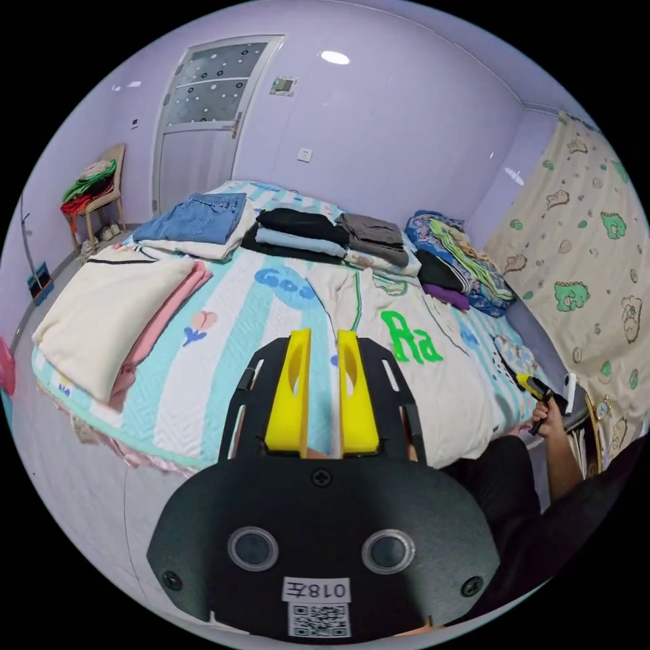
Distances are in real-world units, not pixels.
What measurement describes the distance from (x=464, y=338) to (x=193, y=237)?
1049 mm

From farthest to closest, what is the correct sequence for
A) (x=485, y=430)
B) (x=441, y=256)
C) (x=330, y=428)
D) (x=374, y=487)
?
(x=441, y=256), (x=485, y=430), (x=330, y=428), (x=374, y=487)

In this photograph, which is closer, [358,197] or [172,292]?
[172,292]

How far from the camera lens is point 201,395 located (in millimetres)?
250

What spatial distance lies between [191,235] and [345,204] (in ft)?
4.315

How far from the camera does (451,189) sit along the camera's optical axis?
3.879 feet

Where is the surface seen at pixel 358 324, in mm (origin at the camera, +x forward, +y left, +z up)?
(495, -83, 18)

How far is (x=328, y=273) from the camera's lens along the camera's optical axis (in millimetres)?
595

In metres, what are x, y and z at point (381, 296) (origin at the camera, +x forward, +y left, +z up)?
(0.626, -0.185, 0.119)

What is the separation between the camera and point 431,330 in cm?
61.3

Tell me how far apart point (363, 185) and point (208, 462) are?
5.754ft

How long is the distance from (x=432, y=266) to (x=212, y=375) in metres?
1.014

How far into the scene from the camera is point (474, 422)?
41.5 cm

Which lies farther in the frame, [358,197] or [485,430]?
[358,197]

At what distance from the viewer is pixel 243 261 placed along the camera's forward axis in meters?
0.514

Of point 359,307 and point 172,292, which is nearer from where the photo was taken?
point 172,292

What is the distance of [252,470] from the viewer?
4.6cm

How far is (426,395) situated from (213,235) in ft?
2.361

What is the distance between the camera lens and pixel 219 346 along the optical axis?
31.3 cm

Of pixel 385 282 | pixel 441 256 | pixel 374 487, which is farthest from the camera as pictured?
pixel 441 256

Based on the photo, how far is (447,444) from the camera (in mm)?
359

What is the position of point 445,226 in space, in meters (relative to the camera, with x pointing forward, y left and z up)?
(1.235, -0.960, 0.850)

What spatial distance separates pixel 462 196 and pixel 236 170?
1954 mm
